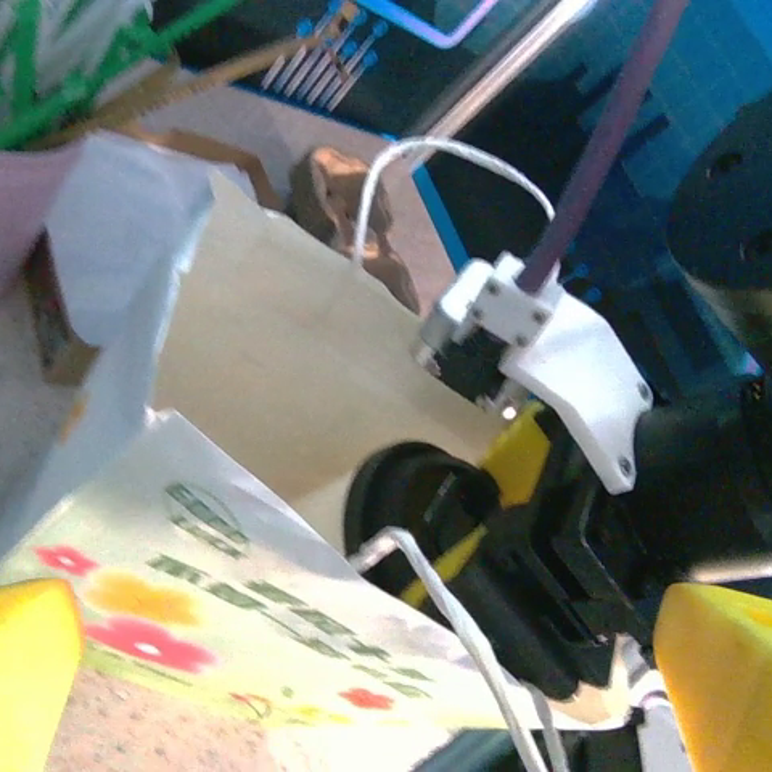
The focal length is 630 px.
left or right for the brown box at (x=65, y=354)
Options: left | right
left
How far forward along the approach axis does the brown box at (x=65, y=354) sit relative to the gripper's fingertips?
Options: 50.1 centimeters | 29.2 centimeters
29.2 centimeters
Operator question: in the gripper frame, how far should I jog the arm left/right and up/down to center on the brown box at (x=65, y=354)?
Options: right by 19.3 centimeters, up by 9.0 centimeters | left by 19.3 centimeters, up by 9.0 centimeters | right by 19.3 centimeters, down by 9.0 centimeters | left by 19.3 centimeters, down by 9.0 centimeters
left by 19.3 centimeters, down by 9.0 centimeters
